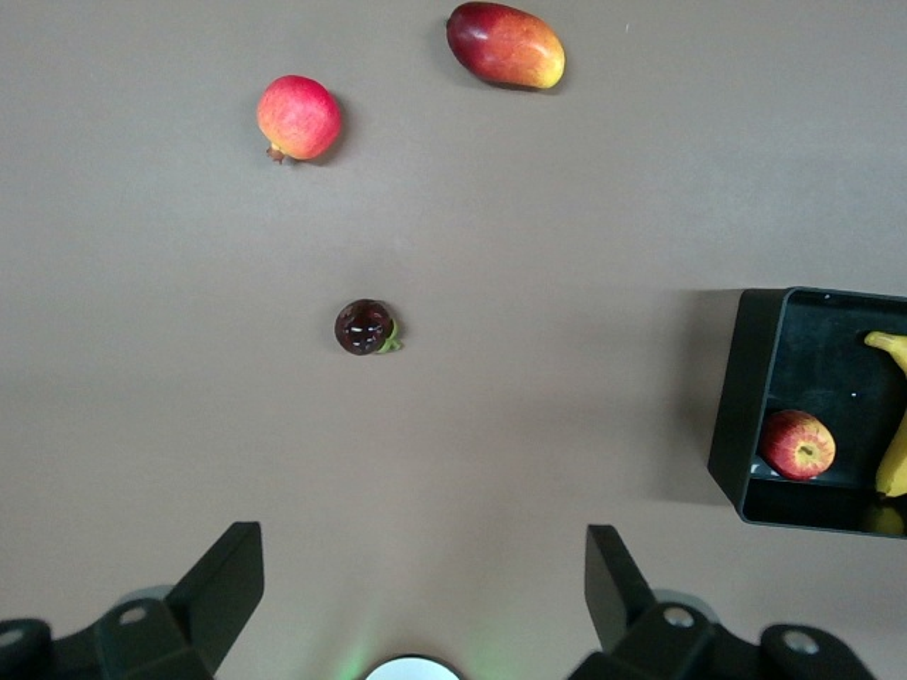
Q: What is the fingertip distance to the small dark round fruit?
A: 0.428 meters.
